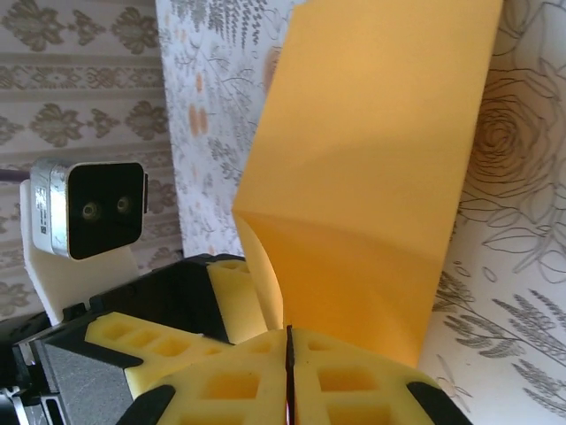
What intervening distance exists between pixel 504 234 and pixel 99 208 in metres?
0.16

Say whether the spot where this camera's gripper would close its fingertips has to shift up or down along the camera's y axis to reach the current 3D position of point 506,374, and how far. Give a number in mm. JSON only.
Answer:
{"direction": "down", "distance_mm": 21}

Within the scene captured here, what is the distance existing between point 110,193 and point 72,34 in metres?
0.49

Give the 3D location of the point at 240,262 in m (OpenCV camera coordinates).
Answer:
(-0.025, 0.028, 0.193)

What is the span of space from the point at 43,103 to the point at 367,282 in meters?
0.58

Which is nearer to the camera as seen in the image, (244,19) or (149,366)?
(149,366)

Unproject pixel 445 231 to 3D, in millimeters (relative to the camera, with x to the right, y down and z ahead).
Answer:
(51, 6, 110)

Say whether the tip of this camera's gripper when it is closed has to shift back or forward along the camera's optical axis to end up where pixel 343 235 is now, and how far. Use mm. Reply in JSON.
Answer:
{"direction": "forward", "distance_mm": 33}

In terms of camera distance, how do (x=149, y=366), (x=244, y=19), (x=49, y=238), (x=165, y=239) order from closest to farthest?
(x=149, y=366)
(x=49, y=238)
(x=244, y=19)
(x=165, y=239)

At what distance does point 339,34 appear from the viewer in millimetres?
137

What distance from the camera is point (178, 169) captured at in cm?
53.5

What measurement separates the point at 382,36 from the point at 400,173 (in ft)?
0.17

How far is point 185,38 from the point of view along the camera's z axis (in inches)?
14.94

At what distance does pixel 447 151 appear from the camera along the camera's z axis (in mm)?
109

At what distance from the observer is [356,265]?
0.408 feet

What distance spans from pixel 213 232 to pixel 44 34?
1.275ft

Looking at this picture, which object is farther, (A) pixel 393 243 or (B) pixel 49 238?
(B) pixel 49 238

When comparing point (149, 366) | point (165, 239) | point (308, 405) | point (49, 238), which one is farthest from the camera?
point (165, 239)

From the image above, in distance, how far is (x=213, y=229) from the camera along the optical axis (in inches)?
16.35

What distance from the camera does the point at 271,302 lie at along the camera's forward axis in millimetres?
129

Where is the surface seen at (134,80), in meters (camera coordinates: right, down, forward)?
(-0.247, -0.216, 0.560)

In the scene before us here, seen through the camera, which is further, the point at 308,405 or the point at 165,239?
the point at 165,239

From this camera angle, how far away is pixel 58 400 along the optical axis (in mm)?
114

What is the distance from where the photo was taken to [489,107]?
0.352 ft

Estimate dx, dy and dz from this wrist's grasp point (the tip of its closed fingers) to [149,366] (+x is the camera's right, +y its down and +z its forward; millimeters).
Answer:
(-41, 10, 8)

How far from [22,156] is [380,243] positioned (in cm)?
59.6

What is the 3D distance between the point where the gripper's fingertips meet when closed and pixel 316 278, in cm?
3.8
